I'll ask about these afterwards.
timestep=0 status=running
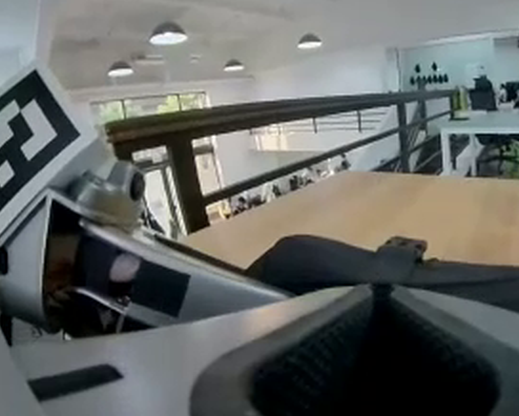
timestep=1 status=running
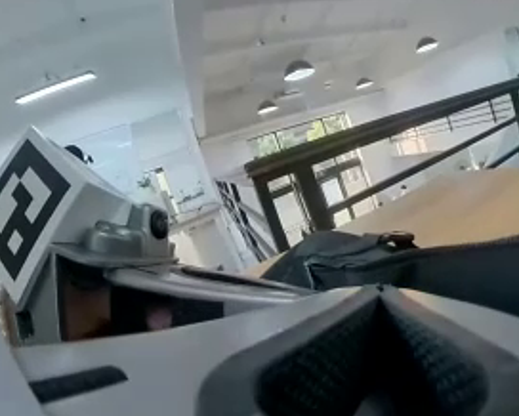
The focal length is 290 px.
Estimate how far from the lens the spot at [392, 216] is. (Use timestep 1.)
Around 27.9 inches.
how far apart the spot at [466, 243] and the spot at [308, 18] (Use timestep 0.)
~276.5 inches
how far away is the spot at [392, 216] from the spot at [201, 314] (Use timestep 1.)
It's about 26.9 inches.
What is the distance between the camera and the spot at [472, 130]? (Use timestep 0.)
The camera is 59.5 inches from the spot at [472, 130].
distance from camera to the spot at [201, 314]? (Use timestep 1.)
That's 5.3 inches.
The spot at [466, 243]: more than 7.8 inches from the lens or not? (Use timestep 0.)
yes
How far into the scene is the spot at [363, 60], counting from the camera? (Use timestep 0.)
Looks like 211.3 inches.
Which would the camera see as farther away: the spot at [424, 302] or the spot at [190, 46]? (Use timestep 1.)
My answer is the spot at [190, 46].
